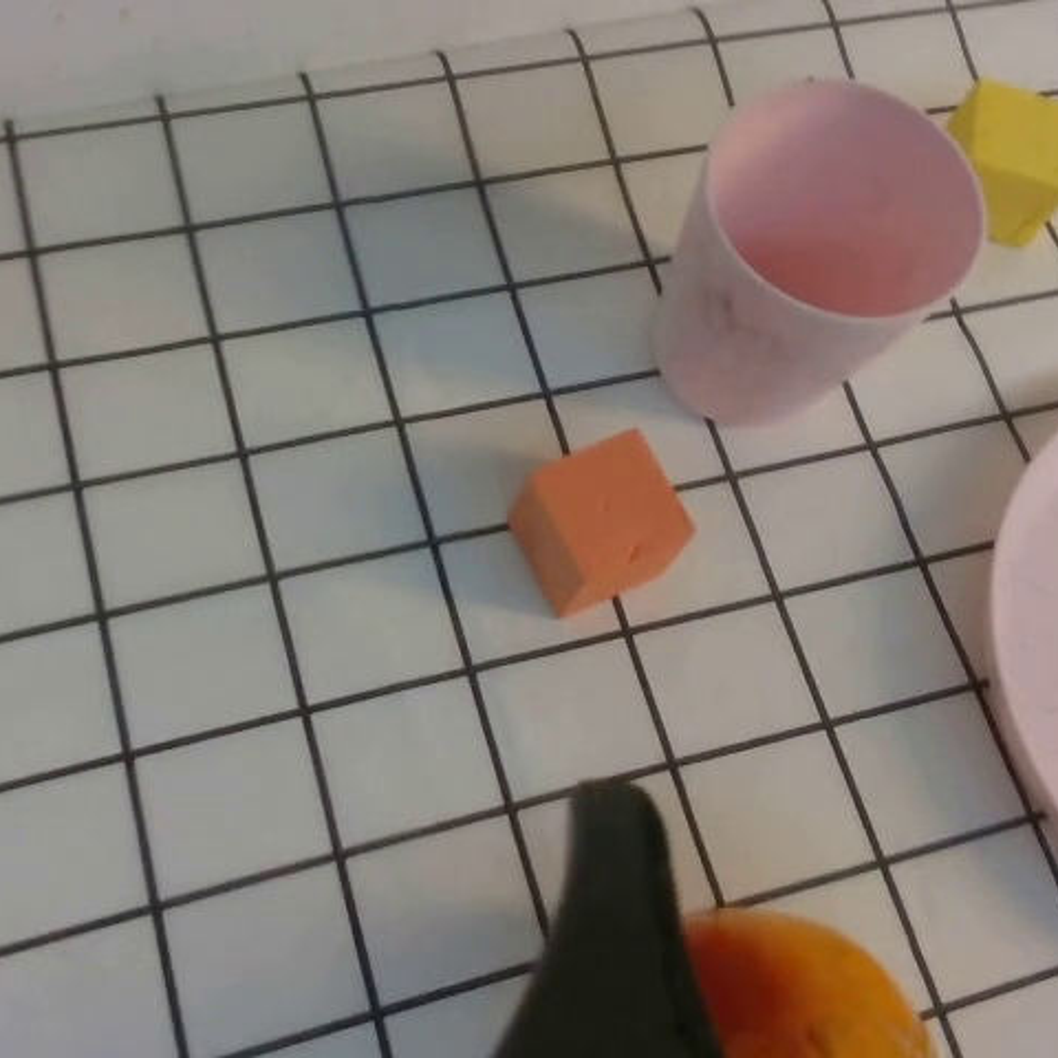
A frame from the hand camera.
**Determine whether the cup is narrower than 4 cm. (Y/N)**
N.

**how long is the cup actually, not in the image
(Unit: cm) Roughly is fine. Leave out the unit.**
10

